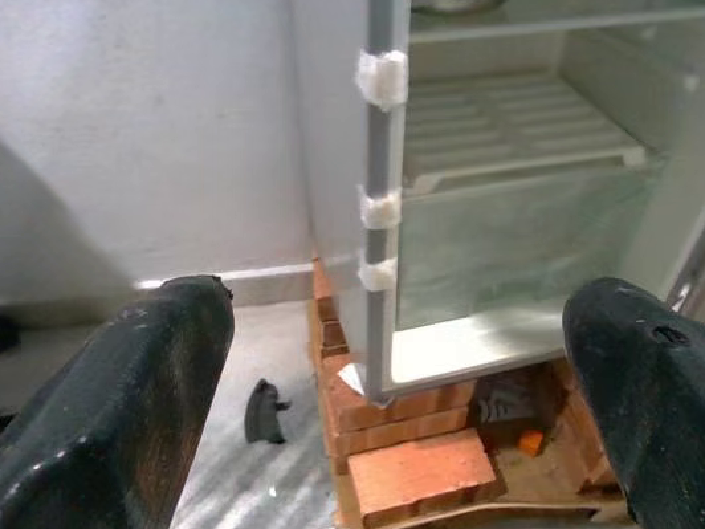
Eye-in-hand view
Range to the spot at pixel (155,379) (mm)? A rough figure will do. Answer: ~68 mm
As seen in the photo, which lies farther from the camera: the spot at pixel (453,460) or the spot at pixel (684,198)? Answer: The spot at pixel (453,460)
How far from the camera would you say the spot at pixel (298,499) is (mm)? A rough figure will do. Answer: ~858 mm
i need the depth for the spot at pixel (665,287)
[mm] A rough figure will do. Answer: ~733 mm
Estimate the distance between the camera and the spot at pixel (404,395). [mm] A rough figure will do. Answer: ~750 mm
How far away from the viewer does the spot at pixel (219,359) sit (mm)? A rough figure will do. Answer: ~98 mm
